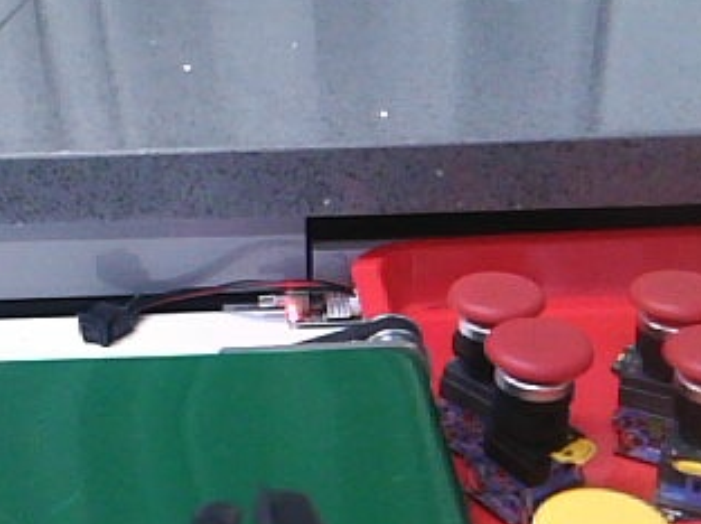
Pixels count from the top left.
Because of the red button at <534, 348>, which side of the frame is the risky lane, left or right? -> right
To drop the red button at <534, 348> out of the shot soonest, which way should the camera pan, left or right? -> left
